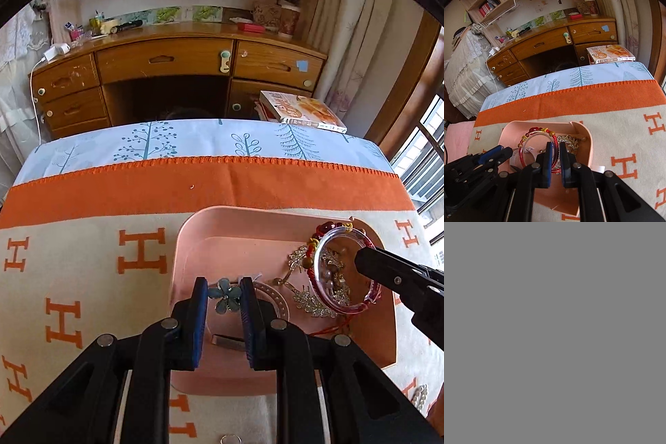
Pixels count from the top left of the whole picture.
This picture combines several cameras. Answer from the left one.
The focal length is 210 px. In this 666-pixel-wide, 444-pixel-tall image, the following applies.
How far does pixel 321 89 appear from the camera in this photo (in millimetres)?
643

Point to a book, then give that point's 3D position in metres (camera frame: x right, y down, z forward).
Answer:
[304,109], at (0.246, -0.339, 0.532)

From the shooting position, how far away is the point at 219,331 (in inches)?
5.70

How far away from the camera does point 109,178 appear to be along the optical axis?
0.214 m

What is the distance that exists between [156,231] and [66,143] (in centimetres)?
23.9

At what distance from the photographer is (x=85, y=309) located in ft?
0.474

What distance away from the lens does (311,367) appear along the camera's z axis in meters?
0.051

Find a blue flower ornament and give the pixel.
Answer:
[225,296]

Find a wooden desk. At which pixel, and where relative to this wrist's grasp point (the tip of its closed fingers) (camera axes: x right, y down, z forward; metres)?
(167, 65), offset (-0.188, -0.596, 0.441)

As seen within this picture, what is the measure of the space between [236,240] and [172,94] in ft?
2.819

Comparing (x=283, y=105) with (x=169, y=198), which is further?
(x=283, y=105)

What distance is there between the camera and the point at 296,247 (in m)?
0.189

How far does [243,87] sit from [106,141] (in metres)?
0.626

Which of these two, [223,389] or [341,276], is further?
[341,276]

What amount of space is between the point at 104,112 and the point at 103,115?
0.049 ft

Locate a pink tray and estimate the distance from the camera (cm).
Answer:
(194,236), 16.5 cm

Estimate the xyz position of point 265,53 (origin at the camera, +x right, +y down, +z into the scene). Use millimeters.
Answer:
(151, -588, 542)

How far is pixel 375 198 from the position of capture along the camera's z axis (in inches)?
9.51

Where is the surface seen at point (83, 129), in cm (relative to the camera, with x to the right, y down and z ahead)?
(-62.4, -42.3, 73.0)

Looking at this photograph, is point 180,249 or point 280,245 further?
point 280,245

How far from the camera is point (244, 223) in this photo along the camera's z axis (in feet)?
0.550
